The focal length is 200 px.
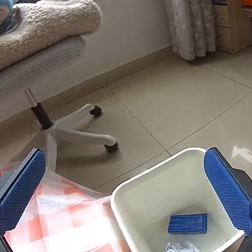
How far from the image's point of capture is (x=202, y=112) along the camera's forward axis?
0.88m

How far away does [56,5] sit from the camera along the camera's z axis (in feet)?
1.53

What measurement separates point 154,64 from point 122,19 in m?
0.42

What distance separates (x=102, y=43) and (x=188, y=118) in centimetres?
75.6

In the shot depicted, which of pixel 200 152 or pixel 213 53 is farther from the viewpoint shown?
pixel 213 53

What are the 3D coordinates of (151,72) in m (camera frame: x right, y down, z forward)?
(0.180, -0.374, 1.322)

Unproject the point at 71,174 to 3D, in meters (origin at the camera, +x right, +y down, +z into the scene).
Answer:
(-0.229, 0.213, 0.802)

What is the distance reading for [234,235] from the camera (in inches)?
14.89

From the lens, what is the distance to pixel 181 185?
0.44m

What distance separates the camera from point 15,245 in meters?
0.31

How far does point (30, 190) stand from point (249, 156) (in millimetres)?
738

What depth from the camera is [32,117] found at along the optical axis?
1.26 m

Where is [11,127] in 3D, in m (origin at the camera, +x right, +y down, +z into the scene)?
(-0.817, 0.035, 1.230)

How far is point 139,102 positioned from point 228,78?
1.809 ft

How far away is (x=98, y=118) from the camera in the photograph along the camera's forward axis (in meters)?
1.07

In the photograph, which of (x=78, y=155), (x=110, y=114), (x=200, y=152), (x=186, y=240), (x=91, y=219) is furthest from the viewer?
(x=110, y=114)

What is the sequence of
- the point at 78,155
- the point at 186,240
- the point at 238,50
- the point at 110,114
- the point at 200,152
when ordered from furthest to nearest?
the point at 238,50 > the point at 110,114 > the point at 78,155 > the point at 186,240 > the point at 200,152

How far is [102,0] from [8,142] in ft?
3.69

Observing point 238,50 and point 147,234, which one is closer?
point 147,234

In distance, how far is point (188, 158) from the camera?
410mm

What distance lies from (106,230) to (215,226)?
324 mm

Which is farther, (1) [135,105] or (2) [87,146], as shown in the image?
(1) [135,105]

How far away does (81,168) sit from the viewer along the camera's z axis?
2.684 ft
